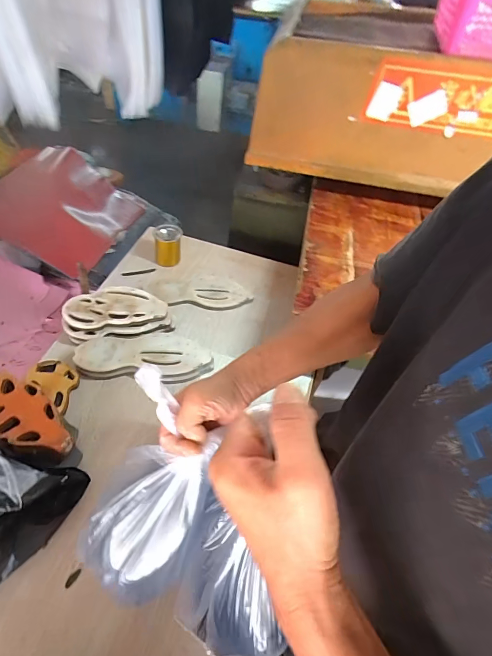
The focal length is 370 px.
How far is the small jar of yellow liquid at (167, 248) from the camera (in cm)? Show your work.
Edge pixels: (167, 224), (167, 267)
Physical span: about 11.9 cm
Span in pixels = 267 - 224 = 43 px
Depth = focal length * physical span / span in pixels = 370 * 11.9 / 43 = 102.4 cm
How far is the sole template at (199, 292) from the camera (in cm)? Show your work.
Edge pixels: (147, 286), (253, 298)
Physical span: about 27.5 cm
Span in pixels = sqrt((253 - 147)^2 + (298 - 286)^2) = 107 px
Depth = focal length * physical span / span in pixels = 370 * 27.5 / 107 = 95.1 cm
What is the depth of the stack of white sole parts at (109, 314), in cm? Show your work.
Edge pixels: (62, 320), (168, 306)
Physical span: about 24.6 cm
Span in pixels = sqrt((168 - 62)^2 + (320 - 306)^2) = 107 px
Depth = focal length * physical span / span in pixels = 370 * 24.6 / 107 = 85.1 cm
